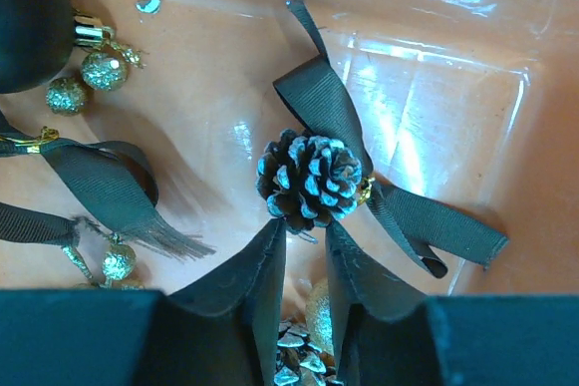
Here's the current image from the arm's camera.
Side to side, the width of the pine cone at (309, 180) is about 3.6 centimeters.
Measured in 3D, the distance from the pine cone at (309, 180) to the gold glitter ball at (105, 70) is 8.5 centimeters.
